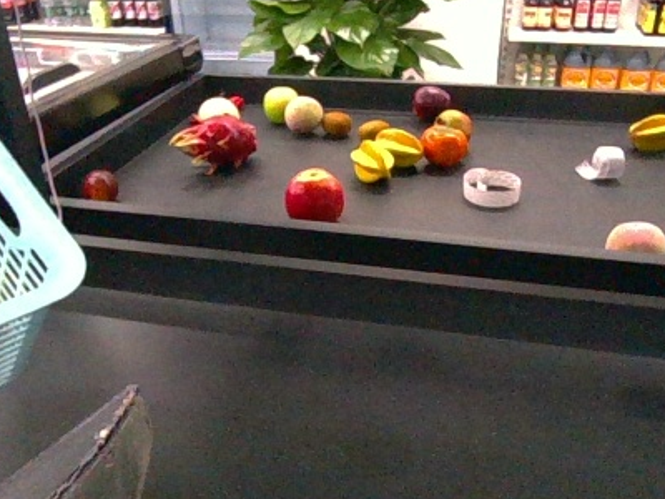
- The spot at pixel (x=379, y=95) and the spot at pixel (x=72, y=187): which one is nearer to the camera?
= spot at pixel (x=72, y=187)
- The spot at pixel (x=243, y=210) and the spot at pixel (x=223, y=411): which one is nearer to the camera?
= spot at pixel (x=223, y=411)
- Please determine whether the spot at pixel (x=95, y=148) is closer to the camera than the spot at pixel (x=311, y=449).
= No.
